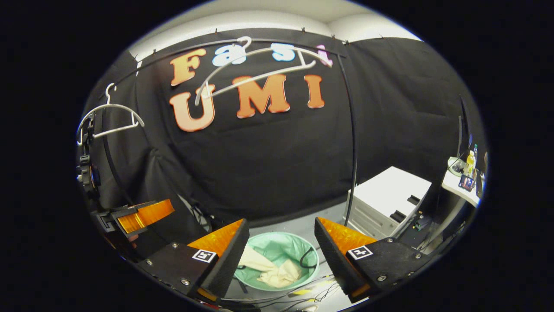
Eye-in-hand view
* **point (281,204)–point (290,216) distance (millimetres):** 169
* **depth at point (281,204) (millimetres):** 1069
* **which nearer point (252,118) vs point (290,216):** point (252,118)
